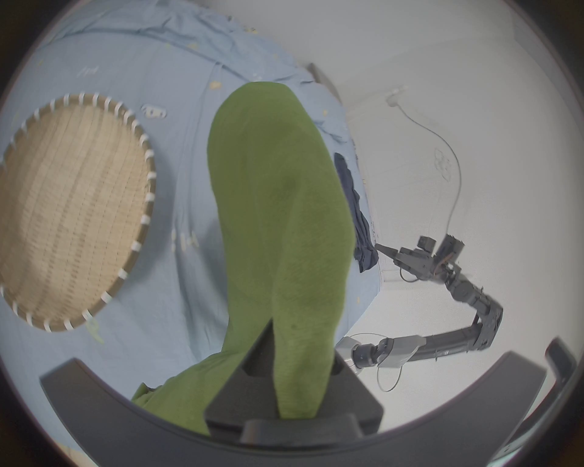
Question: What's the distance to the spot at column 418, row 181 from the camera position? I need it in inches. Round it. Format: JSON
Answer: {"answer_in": 32}

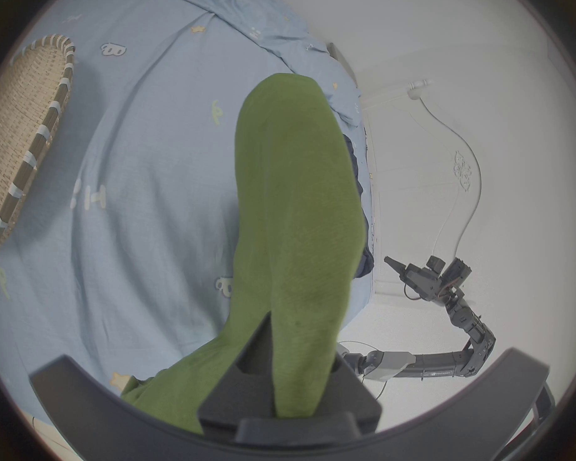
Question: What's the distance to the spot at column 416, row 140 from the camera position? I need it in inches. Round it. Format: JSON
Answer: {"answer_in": 29}

